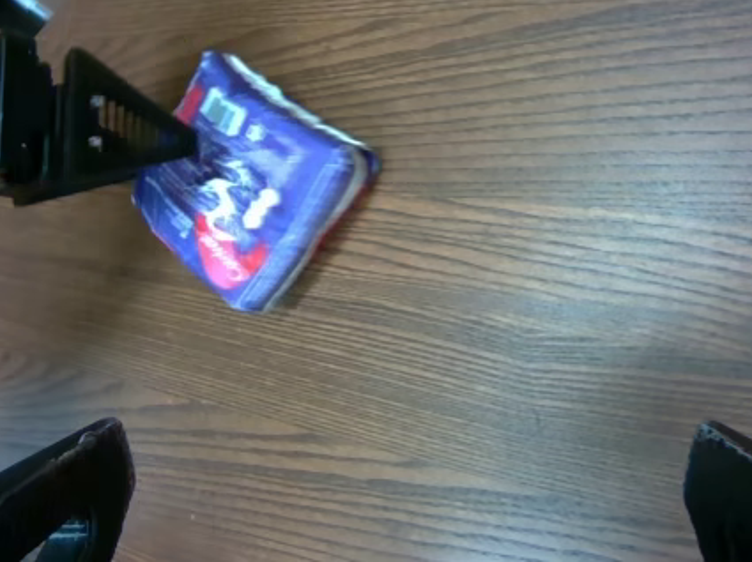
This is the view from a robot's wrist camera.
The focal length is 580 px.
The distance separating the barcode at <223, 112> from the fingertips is 30.9 cm.
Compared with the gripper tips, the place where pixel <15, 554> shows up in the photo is lower.
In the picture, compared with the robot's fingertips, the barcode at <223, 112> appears higher.
